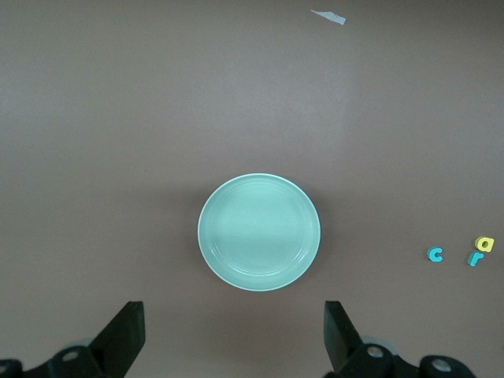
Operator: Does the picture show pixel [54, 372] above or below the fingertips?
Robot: Below.
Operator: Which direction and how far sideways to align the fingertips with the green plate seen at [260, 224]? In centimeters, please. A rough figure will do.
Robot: 2 cm right.
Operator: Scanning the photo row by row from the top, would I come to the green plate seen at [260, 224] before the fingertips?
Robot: Yes.
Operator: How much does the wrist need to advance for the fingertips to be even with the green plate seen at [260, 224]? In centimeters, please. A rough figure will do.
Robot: 34 cm.
